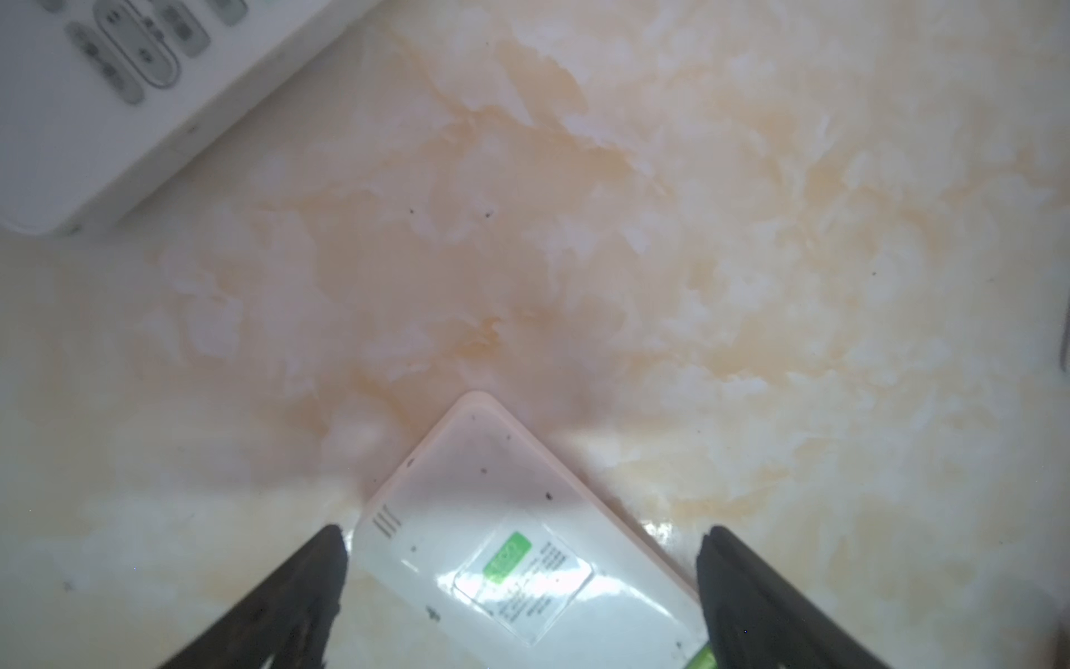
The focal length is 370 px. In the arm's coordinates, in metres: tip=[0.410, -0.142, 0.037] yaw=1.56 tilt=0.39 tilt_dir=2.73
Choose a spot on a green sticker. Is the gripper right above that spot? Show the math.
Green sticker: pixel (503, 563)
Where the gripper would land: (506, 500)
Error right in the picture ~ -0.001 m
Error up in the picture ~ -0.018 m
Picture right, in the arm's axes = (cos(yaw), sin(yaw)) = (cos(1.56), sin(1.56)) = (0.011, 1.000)
Picture up, in the arm's axes = (-sin(yaw), cos(yaw)) = (-1.000, 0.011)
Move = error right * picture right + error up * picture up = -0.001 * (0.011, 1.000) + (-0.018) * (-1.000, 0.011) = (0.018, -0.001) m
Target = tip + move = (0.410, -0.142) + (0.018, -0.001) = (0.428, -0.143) m
Length of the move = sqrt(0.018**2 + (-0.001)**2) = 0.018 m
Lined up (within 0.02 m)? 0.018 < 0.02, so yes
